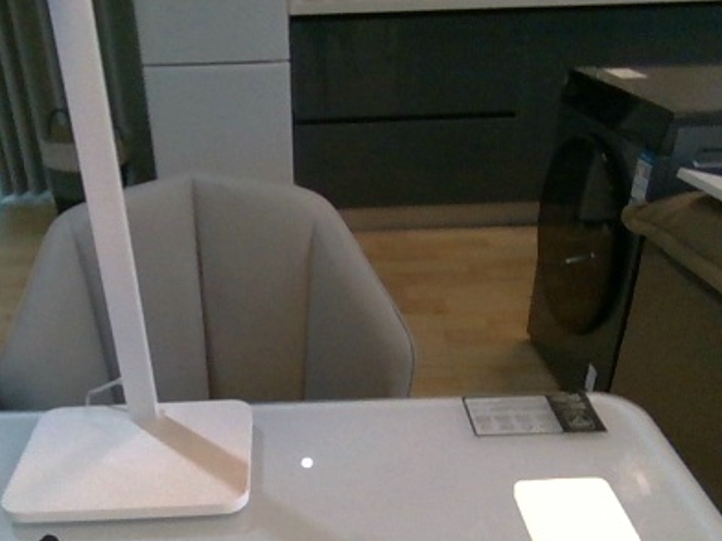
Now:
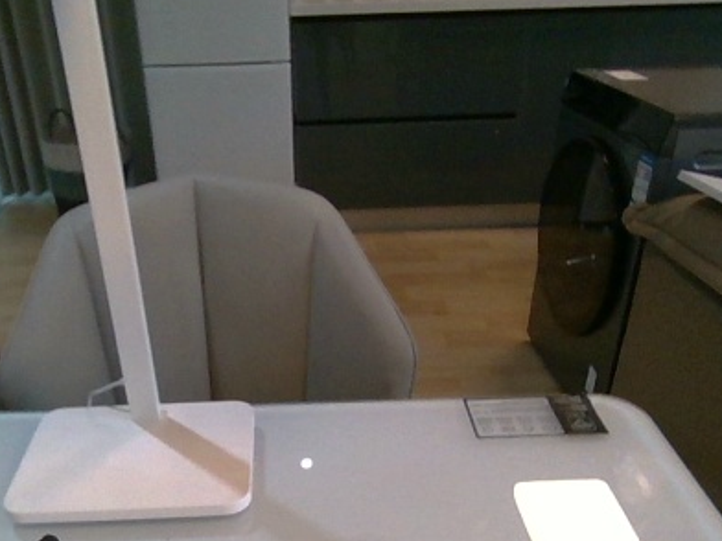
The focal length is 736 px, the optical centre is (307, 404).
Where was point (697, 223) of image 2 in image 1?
[696, 221]
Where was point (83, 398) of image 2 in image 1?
[81, 397]
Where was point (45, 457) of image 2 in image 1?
[43, 456]
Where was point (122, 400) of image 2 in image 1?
[120, 399]
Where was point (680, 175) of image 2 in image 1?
[679, 173]
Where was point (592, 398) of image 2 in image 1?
[590, 396]
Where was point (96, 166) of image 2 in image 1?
[94, 166]
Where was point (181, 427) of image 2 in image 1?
[179, 427]
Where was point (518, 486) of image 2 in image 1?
[517, 485]
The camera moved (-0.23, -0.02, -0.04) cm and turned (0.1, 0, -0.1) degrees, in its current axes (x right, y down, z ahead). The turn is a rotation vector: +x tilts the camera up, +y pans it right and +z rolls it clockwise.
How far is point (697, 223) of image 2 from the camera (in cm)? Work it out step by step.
Match in image 1: (696, 221)
Lens distortion: small
Corrected for the turn = (696, 221) rotated by (-0.1, 0, 0.1) degrees = (696, 223)
Disparity in x = 696 - 697 = -1 px, too small to triangulate
Depth ≈ 147.8 cm
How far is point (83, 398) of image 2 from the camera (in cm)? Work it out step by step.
Match in image 1: (81, 397)
Lens distortion: small
Corrected for the turn = (81, 397) rotated by (-0.1, 0, 0.1) degrees = (81, 398)
Disparity in x = 81 - 83 = -2 px, too small to triangulate
Depth ≈ 89.8 cm
